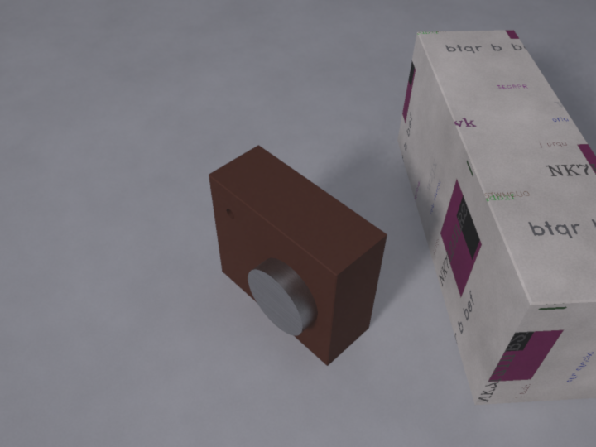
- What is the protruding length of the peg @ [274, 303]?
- ~0.01 m
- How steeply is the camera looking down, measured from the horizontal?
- ~47 degrees
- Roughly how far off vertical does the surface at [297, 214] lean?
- ~90 degrees
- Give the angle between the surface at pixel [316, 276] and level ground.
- ~90 degrees
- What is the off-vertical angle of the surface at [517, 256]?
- ~89 degrees
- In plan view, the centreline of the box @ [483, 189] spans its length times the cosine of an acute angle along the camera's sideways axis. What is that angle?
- ~86 degrees
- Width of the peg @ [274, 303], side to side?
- ~0.04 m
